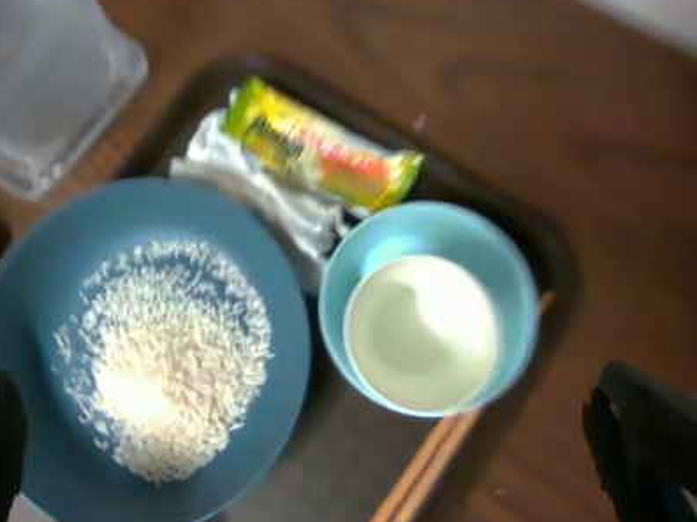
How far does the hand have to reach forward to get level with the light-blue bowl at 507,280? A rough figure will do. 0.21 m
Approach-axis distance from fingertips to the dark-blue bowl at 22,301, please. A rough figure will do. 0.23 m
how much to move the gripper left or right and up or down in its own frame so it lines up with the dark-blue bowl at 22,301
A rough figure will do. Left by 0.18 m and down by 0.13 m
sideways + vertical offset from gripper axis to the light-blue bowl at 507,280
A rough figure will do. Right by 0.12 m and down by 0.10 m
